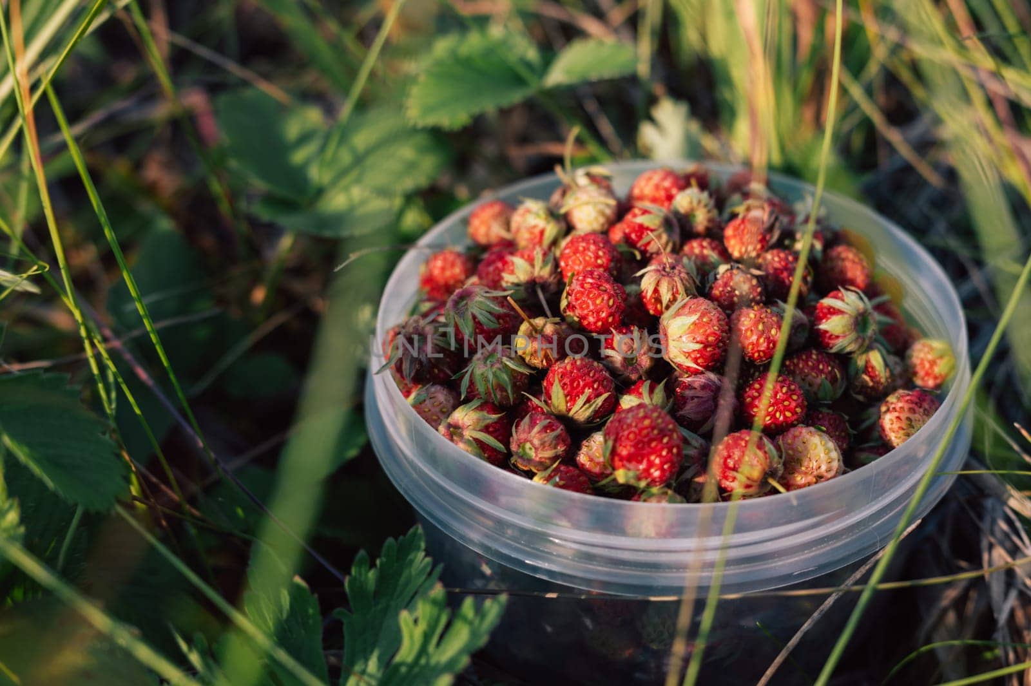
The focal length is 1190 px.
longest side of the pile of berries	113mm
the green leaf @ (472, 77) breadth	22mm
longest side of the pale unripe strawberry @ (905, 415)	13mm
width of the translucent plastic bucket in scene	109mm
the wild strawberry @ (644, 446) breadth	15mm
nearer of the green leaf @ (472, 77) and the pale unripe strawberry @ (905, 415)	the pale unripe strawberry
